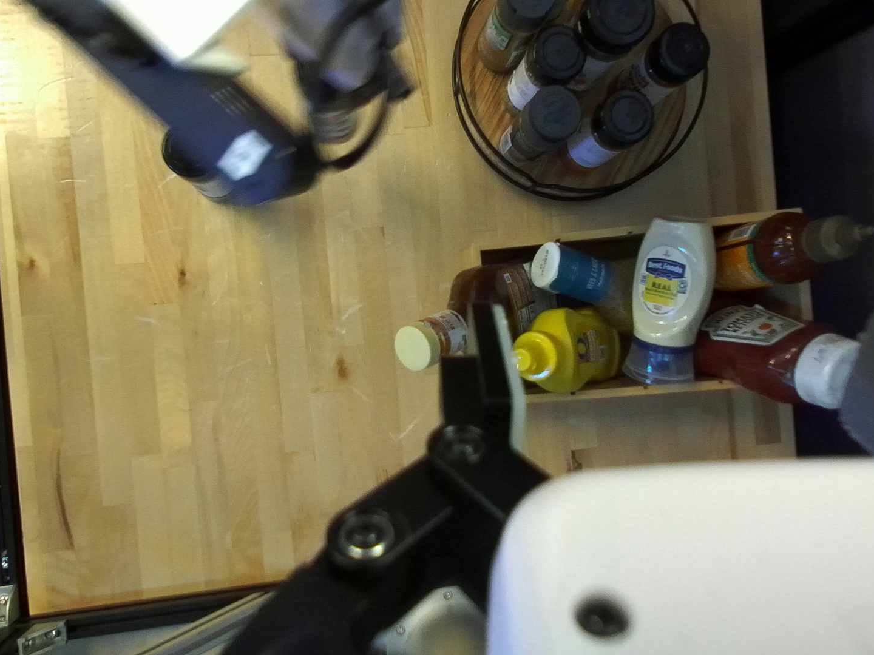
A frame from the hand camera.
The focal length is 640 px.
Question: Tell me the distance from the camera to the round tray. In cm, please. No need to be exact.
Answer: 61 centimeters

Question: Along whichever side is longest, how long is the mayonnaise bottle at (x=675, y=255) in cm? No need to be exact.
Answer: 14 centimeters

